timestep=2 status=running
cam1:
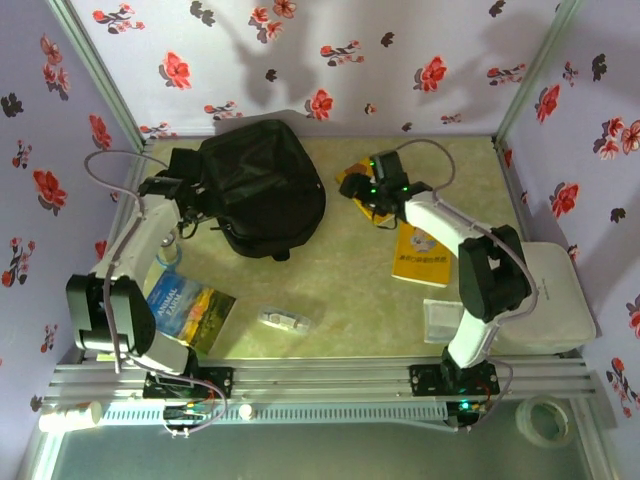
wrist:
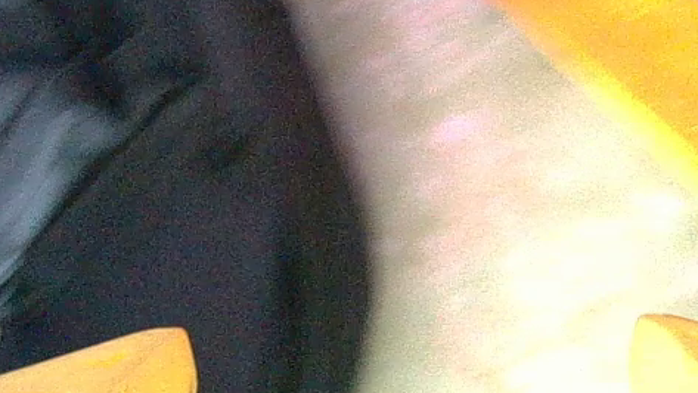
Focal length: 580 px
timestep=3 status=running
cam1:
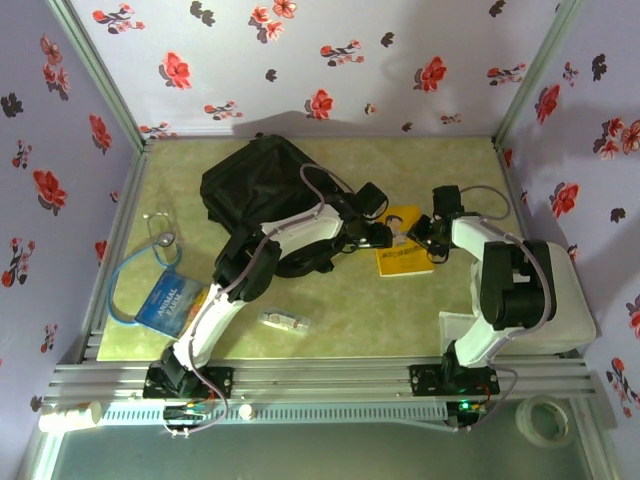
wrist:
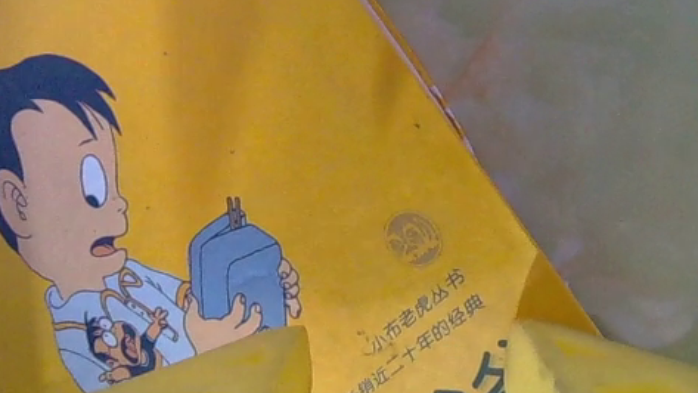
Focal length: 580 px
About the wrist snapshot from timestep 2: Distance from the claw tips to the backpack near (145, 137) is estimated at 8 inches.
